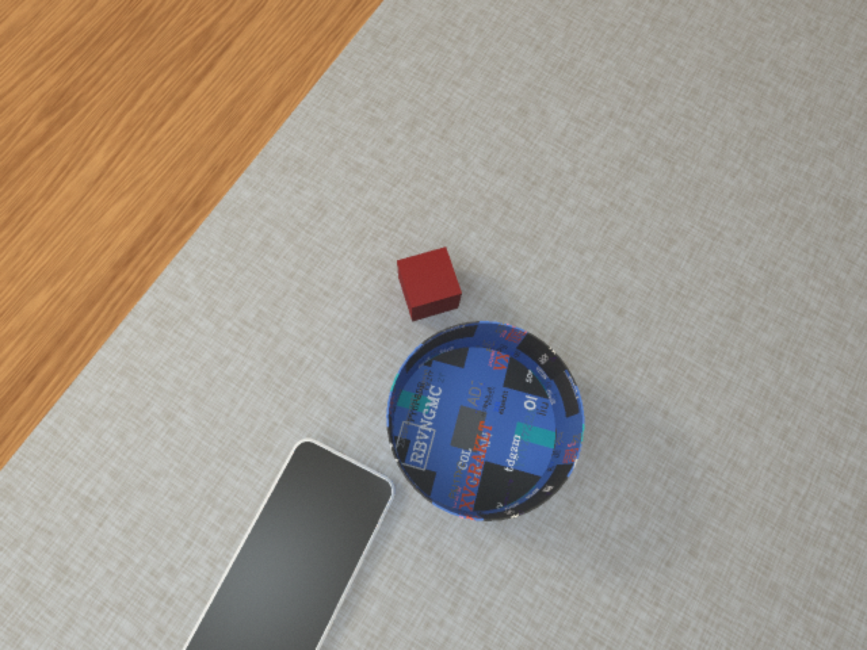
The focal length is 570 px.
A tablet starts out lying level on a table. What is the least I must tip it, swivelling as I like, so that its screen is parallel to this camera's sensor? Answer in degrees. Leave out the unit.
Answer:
15
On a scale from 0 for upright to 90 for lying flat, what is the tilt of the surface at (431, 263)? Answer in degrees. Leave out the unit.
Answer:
90
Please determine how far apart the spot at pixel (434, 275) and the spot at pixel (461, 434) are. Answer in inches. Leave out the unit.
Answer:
4.0
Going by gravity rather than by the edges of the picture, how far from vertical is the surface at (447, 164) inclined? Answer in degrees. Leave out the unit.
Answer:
90
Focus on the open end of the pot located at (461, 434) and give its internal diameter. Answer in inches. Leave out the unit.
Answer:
4.1
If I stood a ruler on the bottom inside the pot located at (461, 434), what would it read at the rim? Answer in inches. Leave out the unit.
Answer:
2.4
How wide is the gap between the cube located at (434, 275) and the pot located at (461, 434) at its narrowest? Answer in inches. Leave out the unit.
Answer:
1.1
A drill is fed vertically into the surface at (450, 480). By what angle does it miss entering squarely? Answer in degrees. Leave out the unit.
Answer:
0
